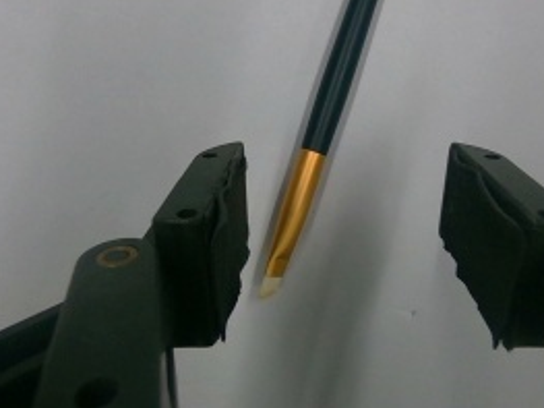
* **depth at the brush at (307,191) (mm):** 123
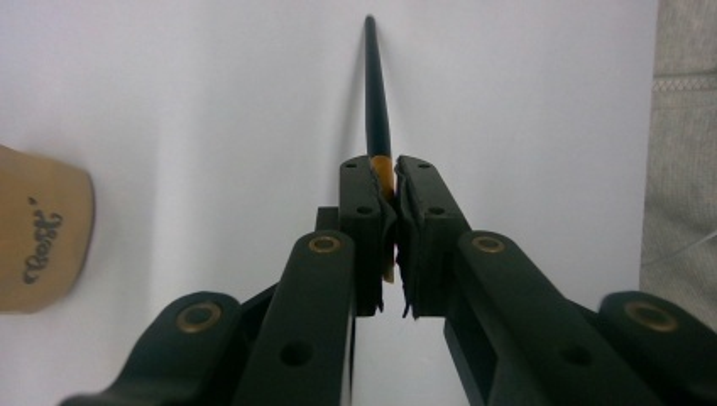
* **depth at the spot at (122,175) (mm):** 196
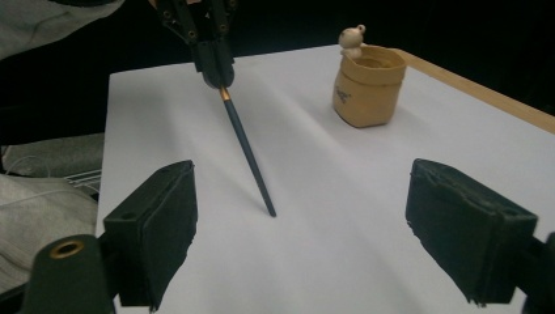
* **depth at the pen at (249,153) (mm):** 249
